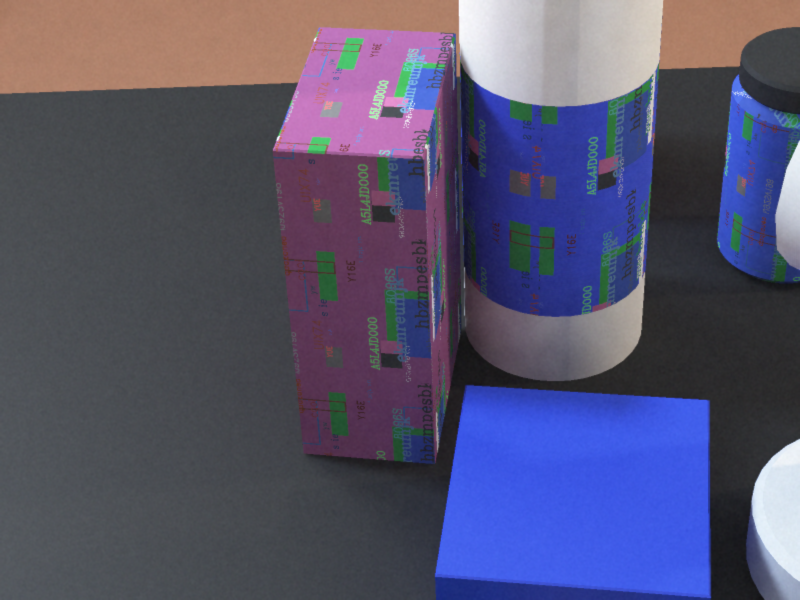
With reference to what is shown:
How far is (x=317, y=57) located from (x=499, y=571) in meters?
0.235

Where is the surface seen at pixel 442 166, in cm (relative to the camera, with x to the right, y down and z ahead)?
(1.8, -5.7, 72.4)

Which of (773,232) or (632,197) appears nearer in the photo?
(632,197)

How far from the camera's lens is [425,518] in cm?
74.5

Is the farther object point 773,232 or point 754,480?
point 773,232

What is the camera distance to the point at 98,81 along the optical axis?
2.454 metres

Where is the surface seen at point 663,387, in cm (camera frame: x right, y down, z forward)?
(12.5, 4.2, 80.5)

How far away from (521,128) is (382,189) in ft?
0.270

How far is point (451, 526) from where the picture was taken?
666 millimetres

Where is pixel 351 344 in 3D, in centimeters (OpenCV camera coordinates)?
(-2.1, 1.9, 73.2)

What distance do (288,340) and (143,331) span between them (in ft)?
0.244

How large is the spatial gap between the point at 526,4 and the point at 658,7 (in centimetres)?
6.3

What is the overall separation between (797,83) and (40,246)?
40.5 cm

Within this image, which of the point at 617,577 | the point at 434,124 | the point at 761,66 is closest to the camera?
the point at 617,577

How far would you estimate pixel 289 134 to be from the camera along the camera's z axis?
2.235 feet

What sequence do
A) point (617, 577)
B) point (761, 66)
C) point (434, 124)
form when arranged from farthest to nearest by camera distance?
point (761, 66) → point (434, 124) → point (617, 577)

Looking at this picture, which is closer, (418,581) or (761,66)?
(418,581)

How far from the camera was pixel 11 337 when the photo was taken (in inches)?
33.59

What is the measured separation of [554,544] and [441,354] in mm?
137

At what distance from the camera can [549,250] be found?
0.763m

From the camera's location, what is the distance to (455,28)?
253.4 centimetres

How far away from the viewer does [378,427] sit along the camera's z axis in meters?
0.761

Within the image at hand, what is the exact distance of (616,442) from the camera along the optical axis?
0.700m
